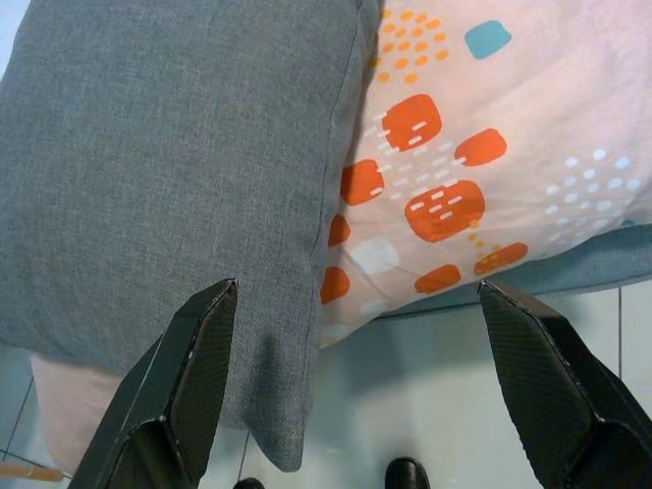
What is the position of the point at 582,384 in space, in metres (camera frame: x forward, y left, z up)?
(0.072, -0.045, -0.025)

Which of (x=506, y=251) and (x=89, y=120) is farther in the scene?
(x=506, y=251)

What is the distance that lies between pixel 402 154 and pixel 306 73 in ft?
0.28

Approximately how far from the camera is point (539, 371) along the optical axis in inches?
3.31

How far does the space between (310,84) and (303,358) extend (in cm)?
11.5

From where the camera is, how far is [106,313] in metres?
0.18

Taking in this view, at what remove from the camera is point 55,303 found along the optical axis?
0.18m

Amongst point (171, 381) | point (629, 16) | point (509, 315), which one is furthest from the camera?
point (629, 16)

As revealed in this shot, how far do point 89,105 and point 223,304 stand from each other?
12.9 centimetres

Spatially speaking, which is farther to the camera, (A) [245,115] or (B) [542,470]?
(A) [245,115]

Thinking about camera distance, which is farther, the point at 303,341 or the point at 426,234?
the point at 426,234

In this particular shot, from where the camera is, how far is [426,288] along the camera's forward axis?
26.4cm

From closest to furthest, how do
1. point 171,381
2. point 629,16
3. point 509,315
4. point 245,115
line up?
point 171,381 < point 509,315 < point 245,115 < point 629,16

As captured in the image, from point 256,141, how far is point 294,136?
0.055 ft

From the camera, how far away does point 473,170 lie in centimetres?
23.4

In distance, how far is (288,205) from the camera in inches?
6.69

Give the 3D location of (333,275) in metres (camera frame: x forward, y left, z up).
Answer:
(0.257, -0.005, -0.022)

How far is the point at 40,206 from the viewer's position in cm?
17.8

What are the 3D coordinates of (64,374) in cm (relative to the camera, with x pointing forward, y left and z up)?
(27.6, 17.5, -9.1)

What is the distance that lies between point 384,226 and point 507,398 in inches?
6.04

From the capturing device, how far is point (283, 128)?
0.17 metres

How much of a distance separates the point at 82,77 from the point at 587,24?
0.815 ft

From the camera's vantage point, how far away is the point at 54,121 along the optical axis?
179 millimetres
